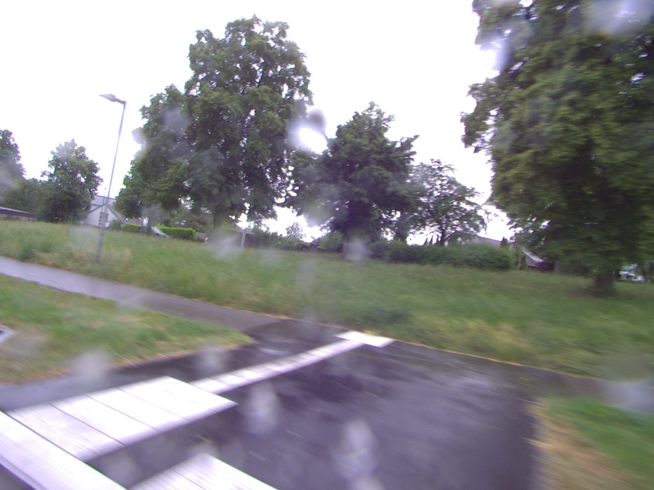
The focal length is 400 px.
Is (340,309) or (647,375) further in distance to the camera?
(340,309)

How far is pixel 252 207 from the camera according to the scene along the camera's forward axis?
87.5 feet

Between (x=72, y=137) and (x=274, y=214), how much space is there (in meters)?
31.7

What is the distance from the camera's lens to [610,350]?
24.3 ft

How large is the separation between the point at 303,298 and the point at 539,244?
8895mm

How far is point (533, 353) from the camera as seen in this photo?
24.4ft

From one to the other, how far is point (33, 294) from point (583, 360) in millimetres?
10464

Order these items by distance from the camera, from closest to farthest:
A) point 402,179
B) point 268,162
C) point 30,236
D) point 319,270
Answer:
1. point 319,270
2. point 30,236
3. point 402,179
4. point 268,162

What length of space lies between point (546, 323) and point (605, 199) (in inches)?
269

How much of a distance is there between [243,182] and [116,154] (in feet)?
47.8

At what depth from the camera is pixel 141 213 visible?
3716 centimetres

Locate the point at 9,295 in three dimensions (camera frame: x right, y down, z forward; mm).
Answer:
(-5286, 805, 6611)

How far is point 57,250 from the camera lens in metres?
13.1

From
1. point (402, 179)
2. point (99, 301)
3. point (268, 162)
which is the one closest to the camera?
point (99, 301)

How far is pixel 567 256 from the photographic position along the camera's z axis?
496 inches

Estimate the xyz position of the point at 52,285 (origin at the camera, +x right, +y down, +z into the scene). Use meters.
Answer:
(-6.38, 0.91, 9.27)

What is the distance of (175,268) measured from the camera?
11311mm

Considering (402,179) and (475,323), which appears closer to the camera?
(475,323)

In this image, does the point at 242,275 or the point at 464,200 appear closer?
the point at 242,275

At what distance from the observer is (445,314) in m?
8.92

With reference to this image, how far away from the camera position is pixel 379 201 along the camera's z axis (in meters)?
23.3

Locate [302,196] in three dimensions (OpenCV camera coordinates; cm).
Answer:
(-123, -234, 2027)

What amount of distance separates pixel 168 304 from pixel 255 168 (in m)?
19.5
